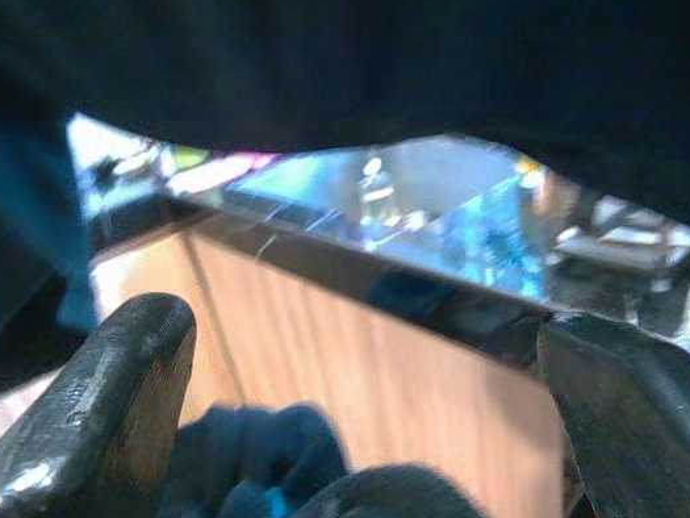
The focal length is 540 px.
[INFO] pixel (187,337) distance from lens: 93 millimetres
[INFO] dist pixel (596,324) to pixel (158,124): 183 millimetres
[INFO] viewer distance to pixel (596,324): 90 millimetres
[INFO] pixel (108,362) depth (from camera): 68 millimetres
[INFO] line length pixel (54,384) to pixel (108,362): 7 millimetres
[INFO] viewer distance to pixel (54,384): 65 millimetres
